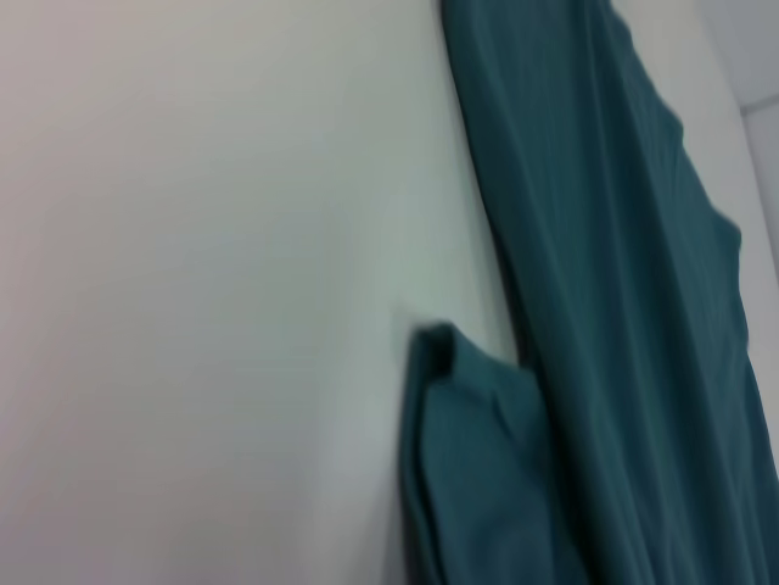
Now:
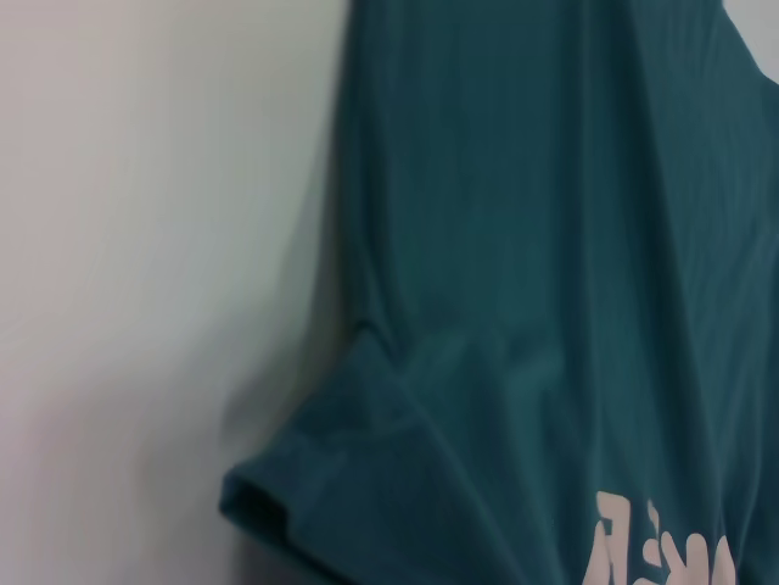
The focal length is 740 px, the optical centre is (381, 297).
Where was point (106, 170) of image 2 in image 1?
[246, 140]
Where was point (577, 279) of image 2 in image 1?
[621, 361]
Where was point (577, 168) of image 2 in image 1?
[609, 253]
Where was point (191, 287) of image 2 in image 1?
[320, 287]
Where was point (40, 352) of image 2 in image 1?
[182, 327]
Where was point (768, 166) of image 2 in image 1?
[730, 290]
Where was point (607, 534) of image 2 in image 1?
out of view
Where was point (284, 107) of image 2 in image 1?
[392, 126]
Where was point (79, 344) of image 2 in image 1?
[220, 326]
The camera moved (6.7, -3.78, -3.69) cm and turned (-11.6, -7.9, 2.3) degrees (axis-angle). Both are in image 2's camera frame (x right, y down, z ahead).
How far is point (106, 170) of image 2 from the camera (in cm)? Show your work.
Match in image 1: (246, 140)
Lens distortion: small
Without the rotation = (246, 140) rotated by (11.6, 7.9, -2.3) degrees = (335, -18)
Parallax in x = 335 - 106 = 229 px
Pixels from centre = 335 - 381 = -46 px
Depth = (focal length * move right - pixels from centre * move ahead) / parallax = (740 * 6.7 - (-46) * (-3.69)) / 229 = (4958 - 169.74) / 229 = 4788.26 / 229 = 20.9 cm
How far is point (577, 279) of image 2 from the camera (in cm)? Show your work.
Match in image 1: (621, 361)
Lens distortion: small
Without the rotation = (621, 361) rotated by (11.6, 7.9, -2.3) degrees = (741, 197)
Parallax in x = 741 - 577 = 164 px
Pixels from centre = 741 - 381 = 360 px
Depth = (focal length * move right - pixels from centre * move ahead) / parallax = (740 * 6.7 - 360 * (-3.69)) / 164 = (4958 - (-1328.4)) / 164 = 6286.4 / 164 = 38.3 cm
